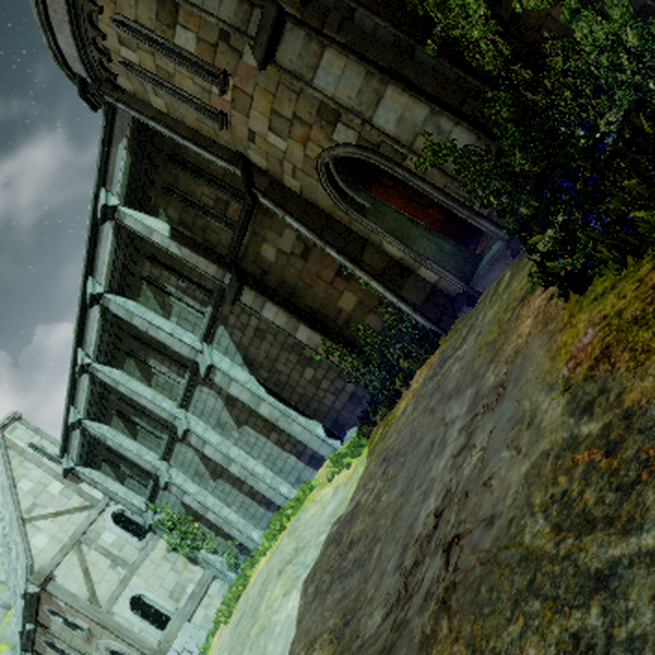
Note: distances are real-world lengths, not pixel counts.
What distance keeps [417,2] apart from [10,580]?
32.6m

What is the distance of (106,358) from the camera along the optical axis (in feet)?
71.4

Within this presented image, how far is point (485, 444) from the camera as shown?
5961 mm

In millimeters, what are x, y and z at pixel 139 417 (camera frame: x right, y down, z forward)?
(-7397, 3463, 23236)

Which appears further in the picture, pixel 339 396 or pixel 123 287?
pixel 123 287

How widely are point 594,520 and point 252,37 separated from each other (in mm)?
9187

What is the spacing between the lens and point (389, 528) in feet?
25.8

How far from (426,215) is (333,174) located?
6.95 m

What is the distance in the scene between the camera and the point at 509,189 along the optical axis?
333 inches

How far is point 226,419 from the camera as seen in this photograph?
2093 cm

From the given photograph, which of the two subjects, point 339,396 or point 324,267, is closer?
point 324,267

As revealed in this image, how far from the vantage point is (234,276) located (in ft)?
54.3

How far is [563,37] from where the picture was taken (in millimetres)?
7621

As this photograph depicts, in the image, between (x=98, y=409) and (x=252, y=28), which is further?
(x=98, y=409)

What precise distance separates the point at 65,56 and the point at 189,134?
3.05 m

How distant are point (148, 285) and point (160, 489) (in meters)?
10.8

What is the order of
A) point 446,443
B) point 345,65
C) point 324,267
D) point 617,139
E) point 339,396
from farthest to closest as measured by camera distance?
point 339,396, point 324,267, point 345,65, point 446,443, point 617,139

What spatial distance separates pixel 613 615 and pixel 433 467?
15.0 ft

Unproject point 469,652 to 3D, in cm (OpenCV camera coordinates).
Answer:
(92, 212, 398)

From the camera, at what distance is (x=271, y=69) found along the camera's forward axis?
34.0 feet

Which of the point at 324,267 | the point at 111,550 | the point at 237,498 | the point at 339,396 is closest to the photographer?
the point at 324,267

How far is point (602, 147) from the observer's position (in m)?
6.47

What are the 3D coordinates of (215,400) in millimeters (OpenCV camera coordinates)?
(-3939, 2500, 20680)
